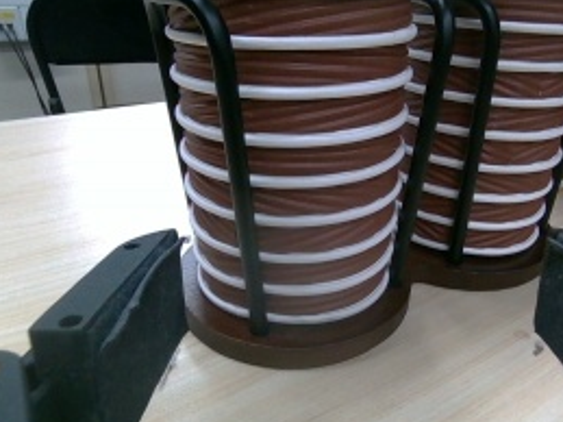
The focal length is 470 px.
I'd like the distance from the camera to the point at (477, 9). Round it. 17 cm
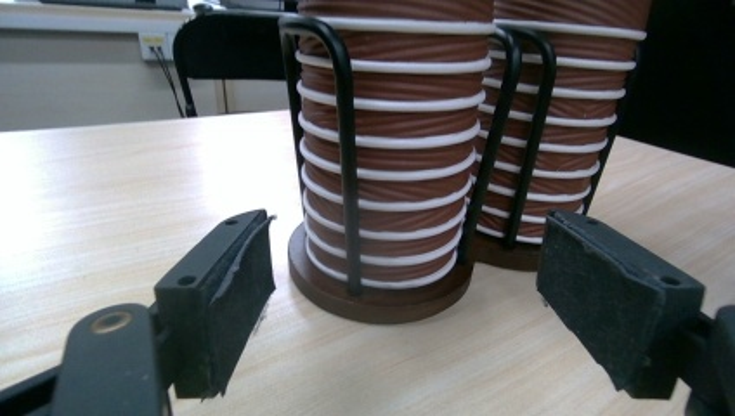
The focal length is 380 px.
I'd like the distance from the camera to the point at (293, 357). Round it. 16 cm
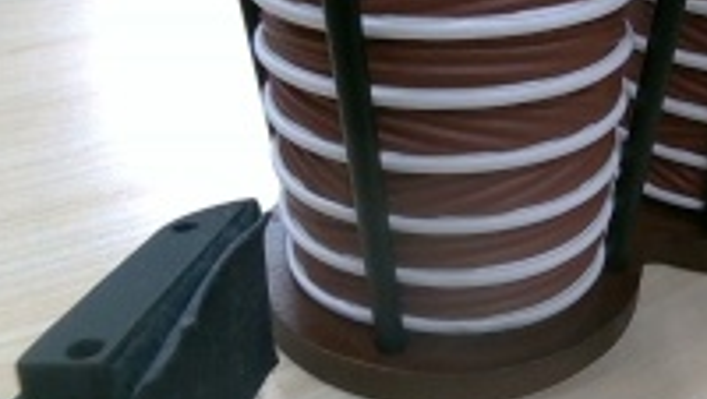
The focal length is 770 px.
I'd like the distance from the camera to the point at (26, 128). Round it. 32 cm
